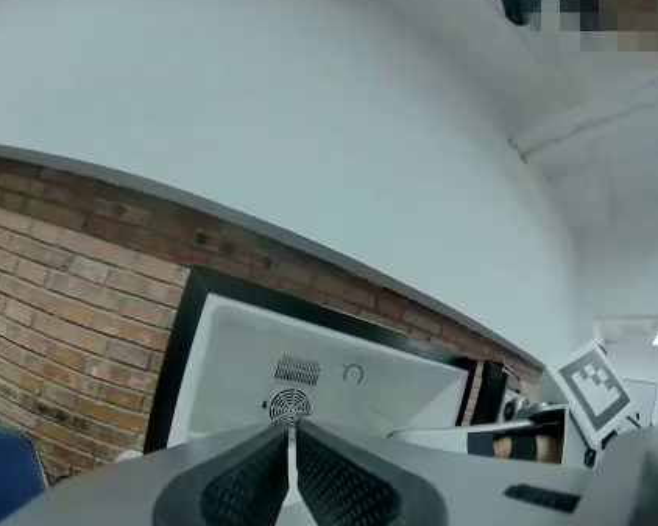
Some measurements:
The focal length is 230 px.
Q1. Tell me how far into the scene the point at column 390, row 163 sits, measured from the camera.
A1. It's about 72.1 centimeters away.

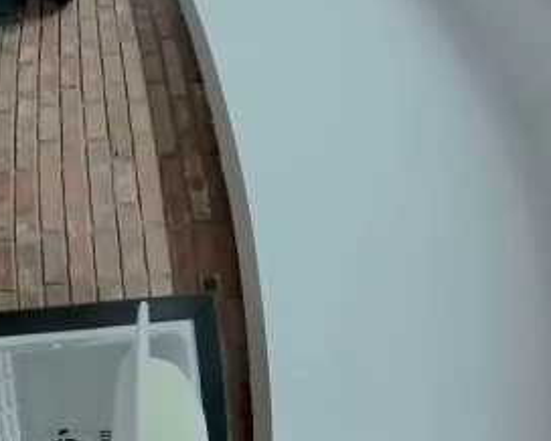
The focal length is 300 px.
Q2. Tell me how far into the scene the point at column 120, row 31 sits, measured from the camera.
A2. It's about 83.4 centimeters away.

